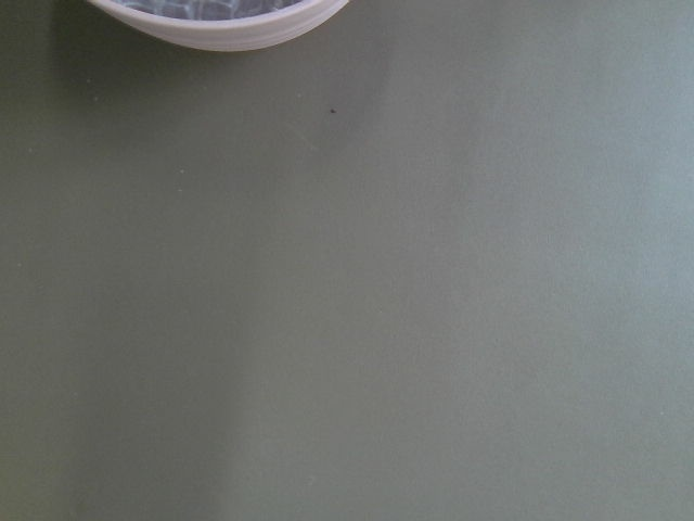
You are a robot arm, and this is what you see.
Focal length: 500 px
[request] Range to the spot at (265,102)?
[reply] 314 millimeters
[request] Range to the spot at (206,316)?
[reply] 310 millimeters
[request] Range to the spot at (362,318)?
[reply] 315 millimeters
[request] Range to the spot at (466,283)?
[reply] 319 millimeters
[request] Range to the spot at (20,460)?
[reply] 301 millimeters
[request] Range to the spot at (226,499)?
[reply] 308 millimeters
